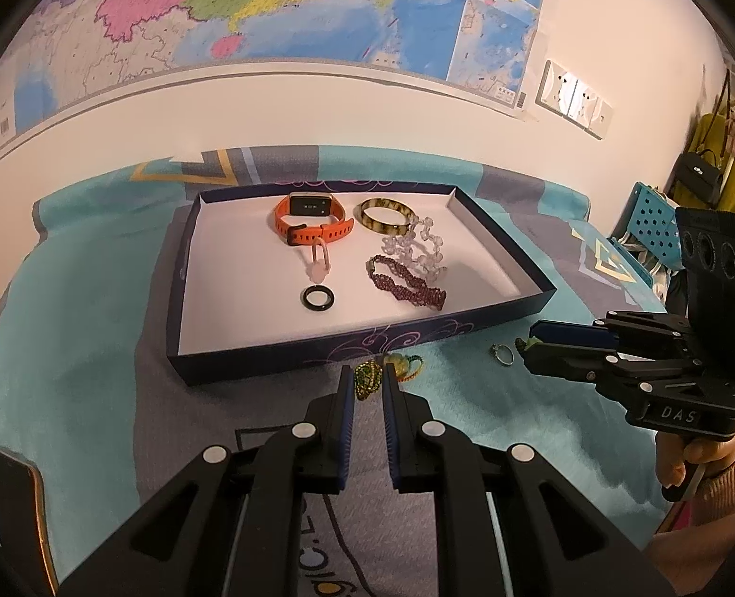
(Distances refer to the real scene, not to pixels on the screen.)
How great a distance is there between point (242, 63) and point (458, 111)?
11.47 inches

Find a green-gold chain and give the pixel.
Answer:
[366, 380]

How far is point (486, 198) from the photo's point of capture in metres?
0.438

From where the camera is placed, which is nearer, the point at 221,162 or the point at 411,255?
the point at 411,255

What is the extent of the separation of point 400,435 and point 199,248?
21.6 centimetres

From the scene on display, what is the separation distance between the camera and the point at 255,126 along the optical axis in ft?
0.933

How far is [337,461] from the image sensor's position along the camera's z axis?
0.231 feet

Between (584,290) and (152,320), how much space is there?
44.2cm

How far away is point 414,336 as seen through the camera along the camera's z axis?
0.600 feet

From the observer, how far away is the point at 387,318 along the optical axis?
0.207 m

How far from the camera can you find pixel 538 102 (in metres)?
0.340

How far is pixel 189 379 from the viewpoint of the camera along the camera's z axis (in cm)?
13.9

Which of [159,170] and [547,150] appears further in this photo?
[547,150]

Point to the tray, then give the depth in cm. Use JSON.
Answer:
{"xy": [500, 320], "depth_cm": 21.9}

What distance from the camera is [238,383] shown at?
6.01 inches

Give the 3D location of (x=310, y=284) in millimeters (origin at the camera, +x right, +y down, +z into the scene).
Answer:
(-43, -10, 214)

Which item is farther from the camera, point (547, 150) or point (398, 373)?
point (547, 150)

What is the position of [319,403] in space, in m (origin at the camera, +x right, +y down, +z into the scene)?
(-0.017, 0.036, 0.096)

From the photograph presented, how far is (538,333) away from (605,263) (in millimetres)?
359
